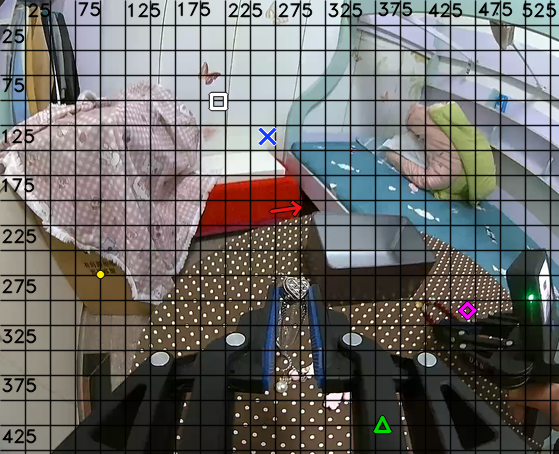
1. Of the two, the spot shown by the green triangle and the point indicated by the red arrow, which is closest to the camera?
The spot shown by the green triangle.
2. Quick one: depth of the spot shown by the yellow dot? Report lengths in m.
0.763 m.
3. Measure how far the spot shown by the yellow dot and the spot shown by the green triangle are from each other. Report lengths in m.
1.037 m.
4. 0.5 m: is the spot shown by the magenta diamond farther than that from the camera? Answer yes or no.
No.
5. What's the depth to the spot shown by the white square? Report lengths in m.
1.236 m.
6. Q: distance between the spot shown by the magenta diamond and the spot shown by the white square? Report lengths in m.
1.418 m.
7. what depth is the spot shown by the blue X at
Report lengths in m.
1.474 m.
